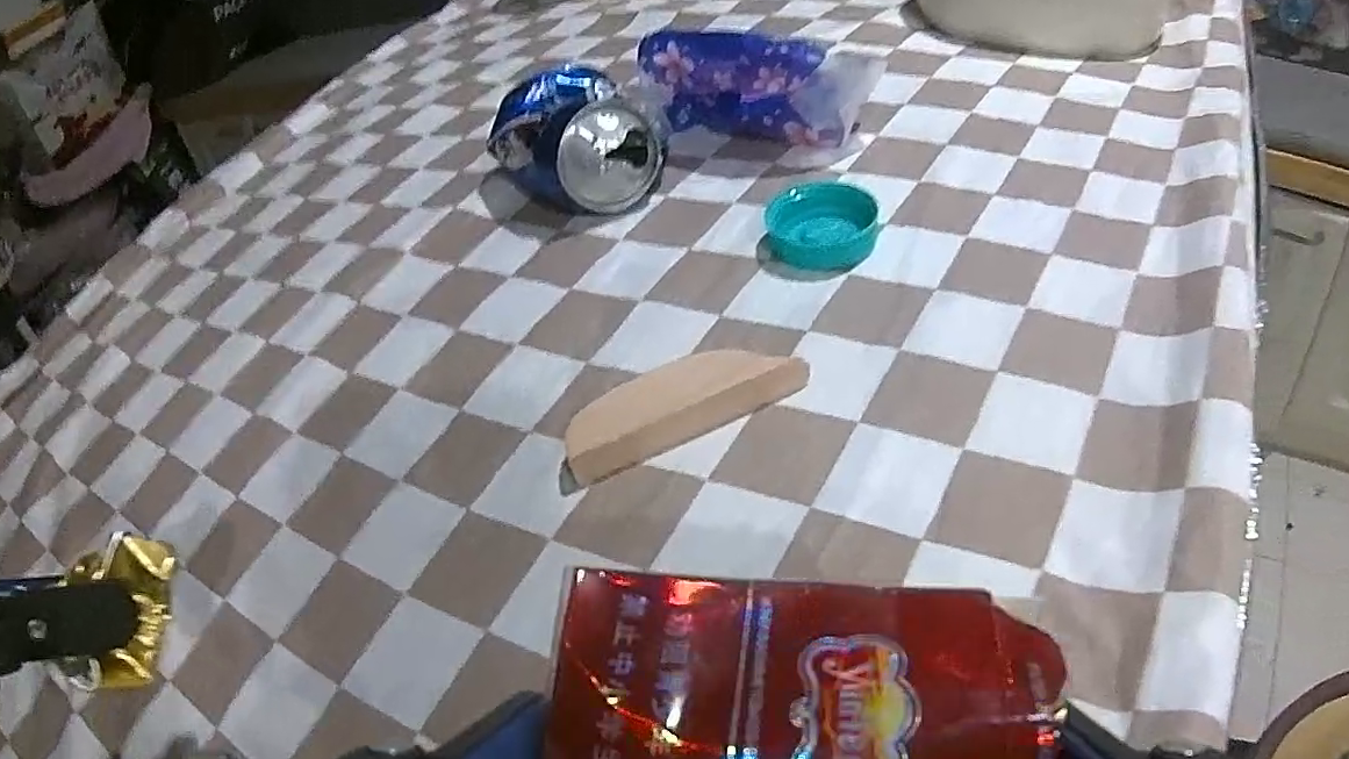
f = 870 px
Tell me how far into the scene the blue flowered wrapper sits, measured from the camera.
Roughly 0.393 meters.
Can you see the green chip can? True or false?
False.
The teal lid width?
Roughly 0.052 meters.
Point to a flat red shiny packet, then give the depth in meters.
x=794, y=727, 0.113 meters
